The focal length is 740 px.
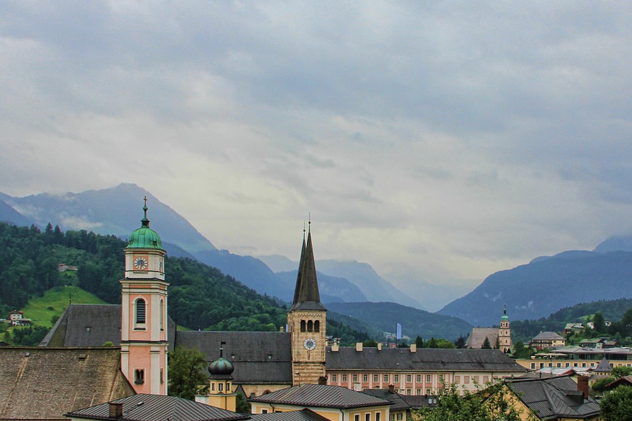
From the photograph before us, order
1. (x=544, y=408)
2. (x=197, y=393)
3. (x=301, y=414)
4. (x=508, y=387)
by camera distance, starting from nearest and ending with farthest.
1. (x=508, y=387)
2. (x=301, y=414)
3. (x=544, y=408)
4. (x=197, y=393)

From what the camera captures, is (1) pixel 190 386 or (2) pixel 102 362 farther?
(1) pixel 190 386

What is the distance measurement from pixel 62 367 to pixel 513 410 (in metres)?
42.7

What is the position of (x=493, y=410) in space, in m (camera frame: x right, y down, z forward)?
(4.83, 5.48, 19.84)

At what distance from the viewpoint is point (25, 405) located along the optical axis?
172 feet

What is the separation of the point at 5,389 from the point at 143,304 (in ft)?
38.3

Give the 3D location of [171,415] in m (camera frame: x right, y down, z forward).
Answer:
(-8.05, 11.53, 41.91)

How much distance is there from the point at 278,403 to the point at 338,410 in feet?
20.7

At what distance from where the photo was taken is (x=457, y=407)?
62.9 feet

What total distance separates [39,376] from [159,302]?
10.6 metres

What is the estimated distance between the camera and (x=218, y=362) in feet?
189

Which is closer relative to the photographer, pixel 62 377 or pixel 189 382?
pixel 62 377

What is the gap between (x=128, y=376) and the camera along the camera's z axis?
5831 centimetres

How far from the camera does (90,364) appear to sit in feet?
181

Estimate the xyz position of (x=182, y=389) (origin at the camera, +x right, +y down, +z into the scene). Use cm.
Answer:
(-1365, 1843, 7670)

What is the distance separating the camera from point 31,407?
52361 mm

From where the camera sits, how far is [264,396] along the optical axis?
60.7 metres

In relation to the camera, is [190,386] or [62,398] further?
[190,386]

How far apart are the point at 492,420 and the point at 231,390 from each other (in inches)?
1548

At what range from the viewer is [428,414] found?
19.2m

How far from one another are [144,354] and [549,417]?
33.1m

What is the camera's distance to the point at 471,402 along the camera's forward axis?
63.8ft

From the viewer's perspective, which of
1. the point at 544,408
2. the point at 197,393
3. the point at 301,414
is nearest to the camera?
the point at 301,414
